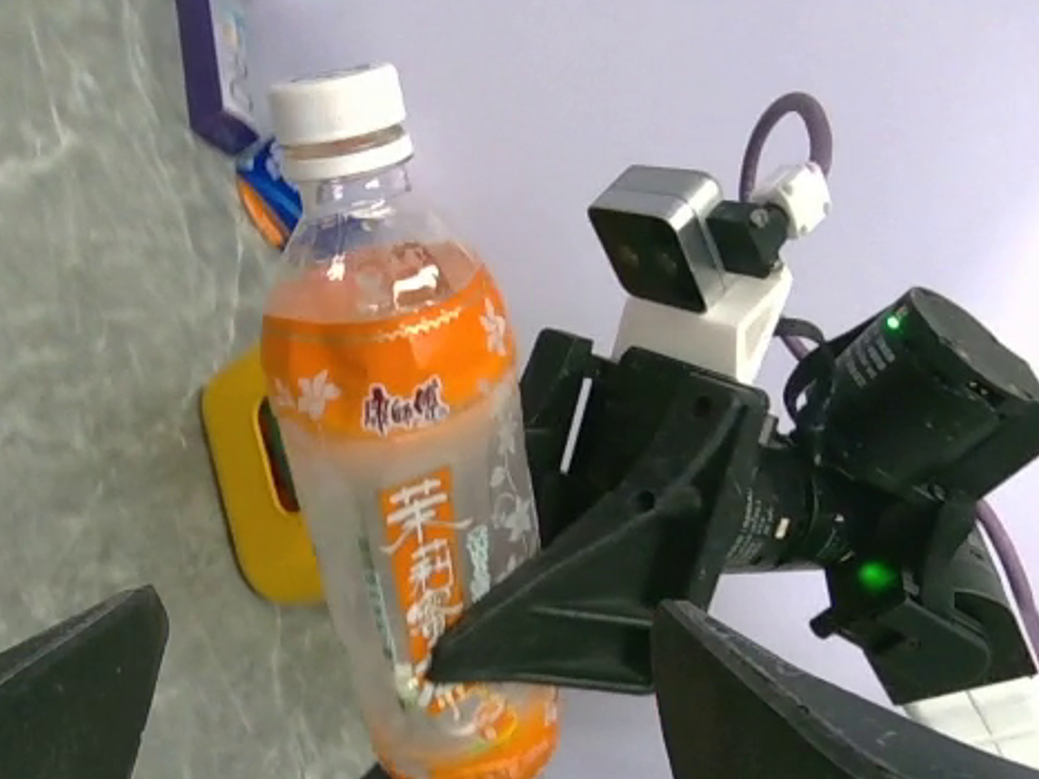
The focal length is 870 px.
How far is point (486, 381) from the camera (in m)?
0.214
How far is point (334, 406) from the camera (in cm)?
20.8
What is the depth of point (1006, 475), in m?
0.305
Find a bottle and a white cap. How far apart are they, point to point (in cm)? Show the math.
Bottle: pixel (388, 341), depth ≈ 20.0 cm
White cap: pixel (354, 103), depth ≈ 19.0 cm
Offset in the image plane ≈ 5.1 cm
Depth offset = 20.0 - 19.0 = 1.0 cm
Straight-line distance = √(offset in the image plane² + depth offset²) = √(5.1² + 1.0²) = 5.2 cm
